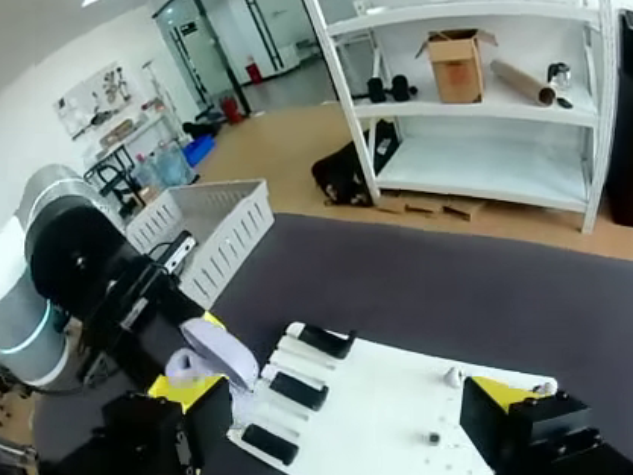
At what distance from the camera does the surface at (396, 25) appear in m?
It's about 1.37 m away.
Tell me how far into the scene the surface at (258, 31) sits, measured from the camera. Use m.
3.18 m or so.
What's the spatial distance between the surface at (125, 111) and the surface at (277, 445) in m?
The distance is about 4.46 m.
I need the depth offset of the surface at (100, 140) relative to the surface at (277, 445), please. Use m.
The surface at (100, 140) sits 3.00 m further back.
